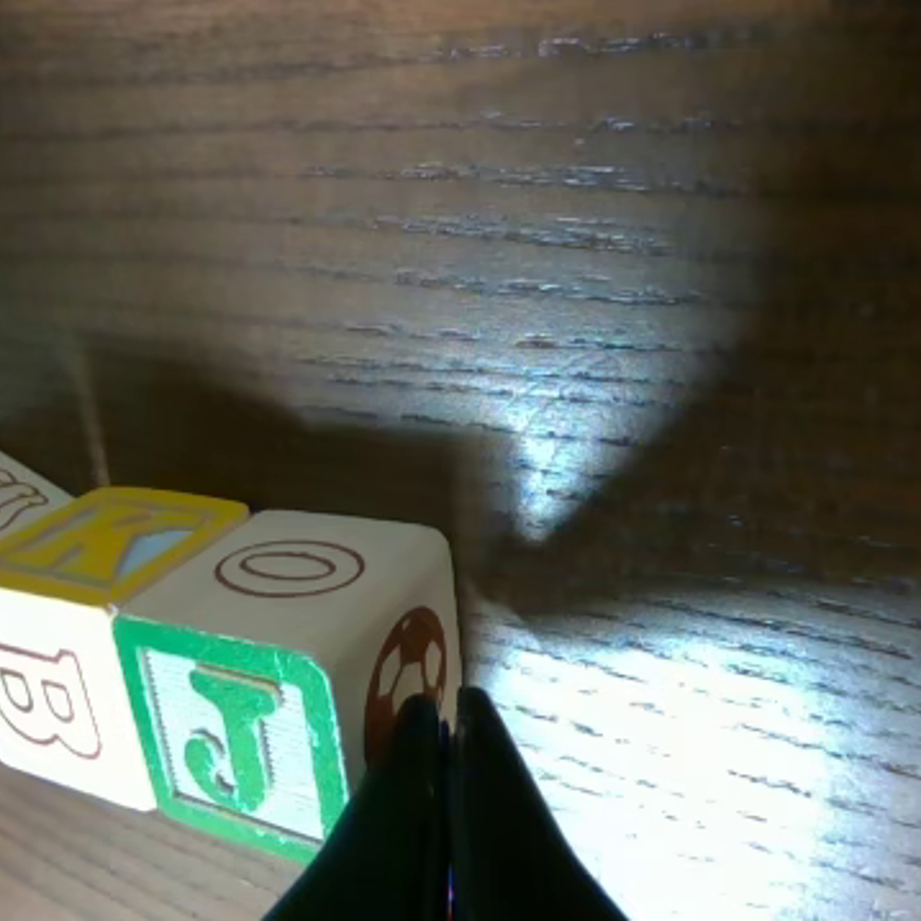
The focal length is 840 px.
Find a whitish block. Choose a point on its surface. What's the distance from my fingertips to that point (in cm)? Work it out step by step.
Where the fingertips would meet: pixel (429, 761), depth ≈ 9.5 cm
Whitish block: pixel (280, 642), depth ≈ 8.4 cm
Forward = object depth - fingertip depth = 8.4 - 9.5 = -1.1 cm
Right of the fingertips ≈ -1.5 cm
Down from the fingertips ≈ -1.6 cm
Distance = √(forward² + right² + down²) = √((-1.1)² + (-1.5)² + (-1.6)²) = 2.5 cm
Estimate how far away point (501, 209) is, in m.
0.09
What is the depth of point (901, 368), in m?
0.08
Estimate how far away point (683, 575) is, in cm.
9.4
